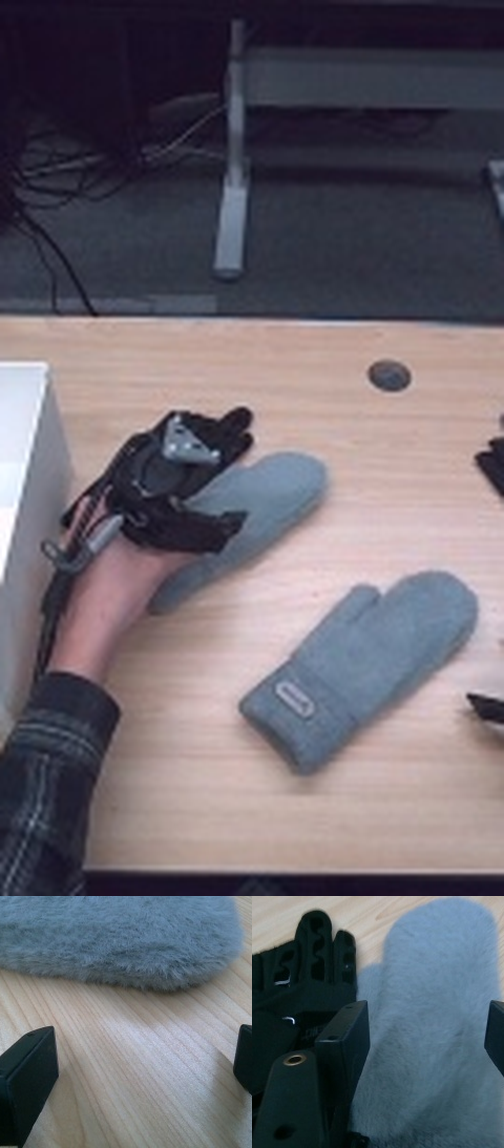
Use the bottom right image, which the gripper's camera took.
Seen from the camera, pixel (323, 1001) lies at a depth of 15.6cm.
From the viewpoint of this photo, the grey mitten seen at (437, 1026) is 13.9cm away.
Of the two, pixel (425, 965) and pixel (477, 1074), the farther is pixel (425, 965).
